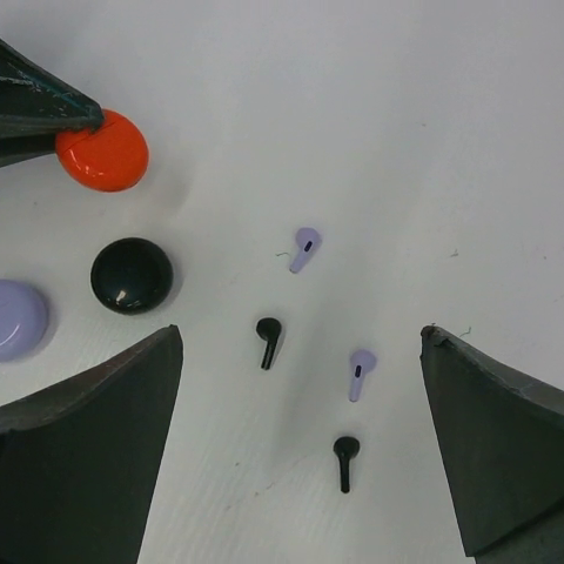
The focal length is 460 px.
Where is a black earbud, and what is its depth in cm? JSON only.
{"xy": [268, 328], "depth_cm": 29.0}
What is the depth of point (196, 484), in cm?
26.8
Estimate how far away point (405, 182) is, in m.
0.341
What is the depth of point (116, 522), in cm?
9.8
